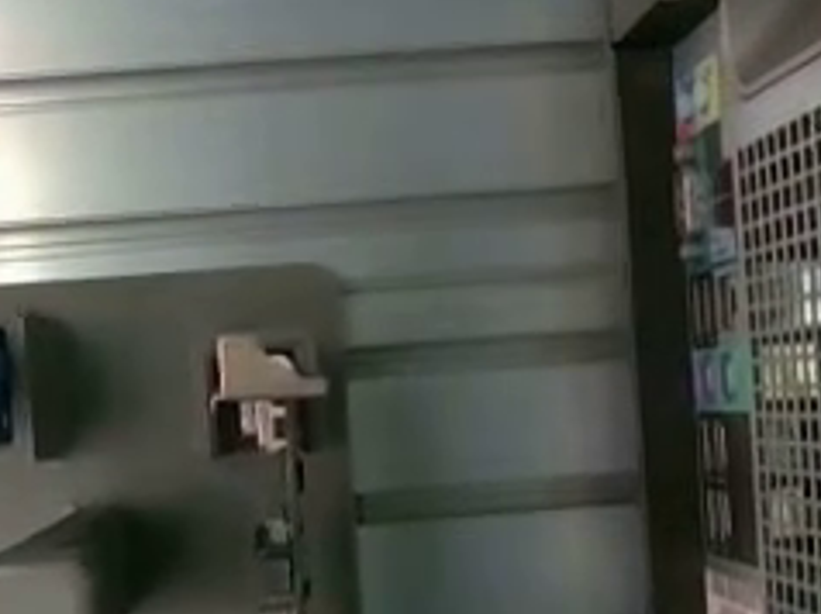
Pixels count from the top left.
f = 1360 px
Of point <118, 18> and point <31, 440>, point <31, 440> is higher.
